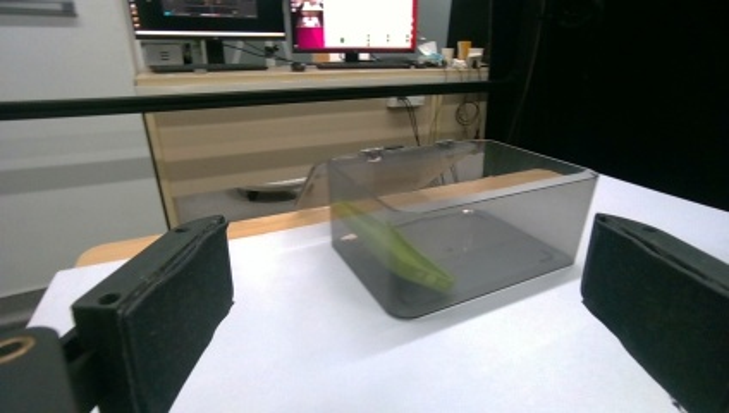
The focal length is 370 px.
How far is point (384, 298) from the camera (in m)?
0.314
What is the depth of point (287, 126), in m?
1.451
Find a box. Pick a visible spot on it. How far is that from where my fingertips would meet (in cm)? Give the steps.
Where the fingertips would meet: at (399, 227), depth ~ 11.2 cm
Box: at (459, 214), depth ~ 28.7 cm
Forward = object depth - fingertip depth = 28.7 - 11.2 = 17.5 cm
Right of the fingertips ~ 6.3 cm
Down from the fingertips ~ 0.0 cm
Straight-line distance = sqrt(forward**2 + right**2 + down**2) = sqrt(17.5**2 + 6.3**2 + 0.0**2) = 18.6 cm
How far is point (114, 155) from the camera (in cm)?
123.0
